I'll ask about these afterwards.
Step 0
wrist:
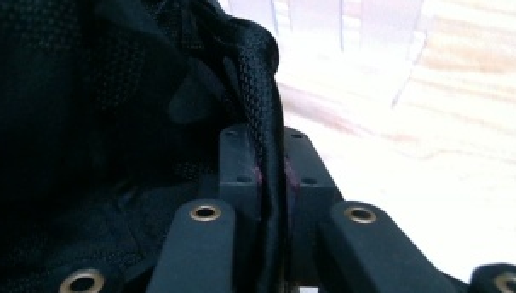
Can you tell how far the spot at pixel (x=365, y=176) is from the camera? 188 millimeters
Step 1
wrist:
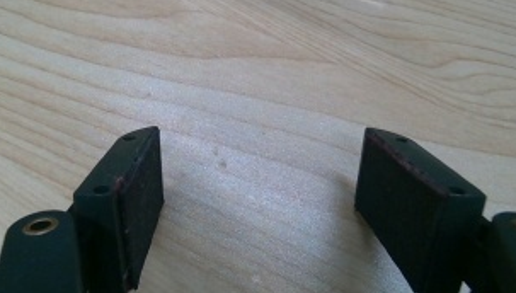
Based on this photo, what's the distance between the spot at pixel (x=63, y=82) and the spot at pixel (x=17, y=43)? 29 millimeters
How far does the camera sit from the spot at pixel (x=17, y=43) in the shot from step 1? 136 millimeters
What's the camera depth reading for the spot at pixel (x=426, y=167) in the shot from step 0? 188 millimeters
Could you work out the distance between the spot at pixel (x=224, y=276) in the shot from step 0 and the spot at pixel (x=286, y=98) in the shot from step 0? 177 millimeters
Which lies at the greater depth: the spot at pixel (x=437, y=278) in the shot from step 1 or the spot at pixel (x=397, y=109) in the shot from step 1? The spot at pixel (x=397, y=109) in the shot from step 1
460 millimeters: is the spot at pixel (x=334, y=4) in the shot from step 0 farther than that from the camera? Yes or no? No
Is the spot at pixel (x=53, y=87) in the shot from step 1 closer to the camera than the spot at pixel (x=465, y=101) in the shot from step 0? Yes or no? Yes
